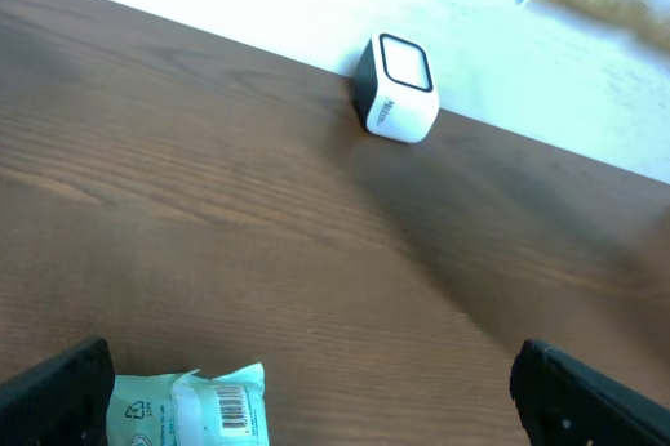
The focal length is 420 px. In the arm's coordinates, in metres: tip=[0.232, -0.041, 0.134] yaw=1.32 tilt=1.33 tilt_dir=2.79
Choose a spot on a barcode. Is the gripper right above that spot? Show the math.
Barcode: pixel (231, 393)
Going straight down, the gripper lands: below the image
Error right in the image: about 0.008 m
Error up in the image: about 0.048 m
Image right, in the arm's axes = (cos(yaw), sin(yaw)) = (cos(1.32), sin(1.32)) = (0.248, 0.969)
Image up, in the arm's axes = (-sin(yaw), cos(yaw)) = (-0.969, 0.248)
Move = error right * image right + error up * image up = 0.008 * (0.248, 0.969) + 0.048 * (-0.969, 0.248) = (-0.045, 0.020) m
New position = tip + move = (0.232, -0.041) + (-0.045, 0.020) = (0.187, -0.021) m
Length of the move = sqrt((-0.045)^2 + 0.020^2) = 0.049 m
Lined up (within 0.02 m)? 0.049 >= 0.02, so no
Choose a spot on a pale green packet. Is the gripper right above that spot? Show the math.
Pale green packet: pixel (173, 409)
Going straight down, the gripper lands: below the image
Error right in the image: about -0.018 m
Error up in the image: about 0.034 m
Image right, in the arm's axes = (cos(yaw), sin(yaw)) = (cos(1.32), sin(1.32)) = (0.248, 0.969)
Image up, in the arm's axes = (-sin(yaw), cos(yaw)) = (-0.969, 0.248)
Move = error right * image right + error up * image up = -0.018 * (0.248, 0.969) + 0.034 * (-0.969, 0.248) = (-0.037, -0.009) m
New position = tip + move = (0.232, -0.041) + (-0.037, -0.009) = (0.195, -0.050) m
Length of the move = sqrt((-0.037)^2 + (-0.009)^2) = 0.038 m
Lined up (within 0.02 m)? 0.038 >= 0.02, so no
